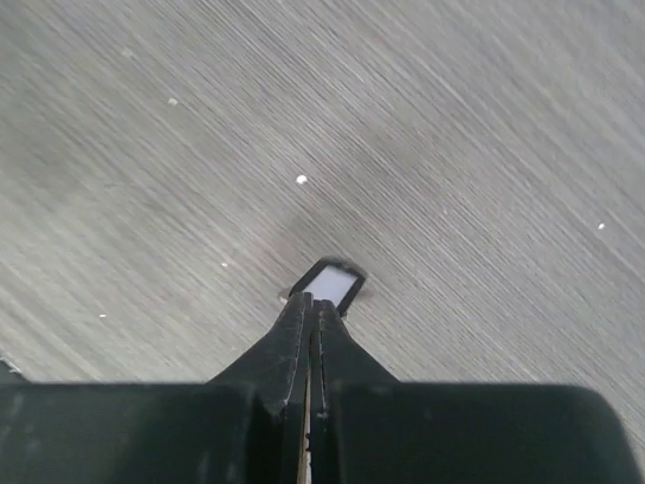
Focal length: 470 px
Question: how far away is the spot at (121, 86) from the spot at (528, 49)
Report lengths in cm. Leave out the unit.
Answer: 22.2

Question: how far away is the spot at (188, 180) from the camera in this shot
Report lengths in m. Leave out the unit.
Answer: 0.252

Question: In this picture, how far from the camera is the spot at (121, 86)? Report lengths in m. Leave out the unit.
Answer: 0.247

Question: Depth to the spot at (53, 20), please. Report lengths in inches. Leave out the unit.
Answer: 9.6

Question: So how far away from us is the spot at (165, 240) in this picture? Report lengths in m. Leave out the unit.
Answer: 0.254

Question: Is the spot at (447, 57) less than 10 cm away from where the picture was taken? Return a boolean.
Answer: false

